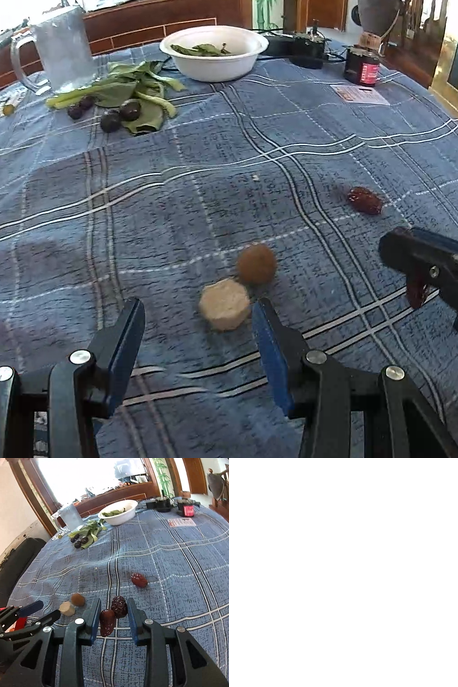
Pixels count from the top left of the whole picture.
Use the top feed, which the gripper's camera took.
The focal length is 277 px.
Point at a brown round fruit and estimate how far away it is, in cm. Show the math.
Position in the image: (258, 263)
Edge pixels: (252, 244), (260, 285)
Size in pixels = √((260 - 252)² + (285 - 244)²) = 42 px
True size ≈ 2.4 cm
Distance = focal length × true size / size in pixels = 277 × 2.4 / 42 = 15.8 cm
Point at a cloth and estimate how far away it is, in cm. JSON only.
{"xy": [321, 161], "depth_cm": 22.1}
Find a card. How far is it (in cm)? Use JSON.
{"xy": [357, 93], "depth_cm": 31.4}
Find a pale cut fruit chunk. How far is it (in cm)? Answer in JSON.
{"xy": [224, 304], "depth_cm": 14.0}
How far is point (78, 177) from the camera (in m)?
0.233
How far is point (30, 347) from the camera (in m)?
0.141
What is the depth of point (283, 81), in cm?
33.0
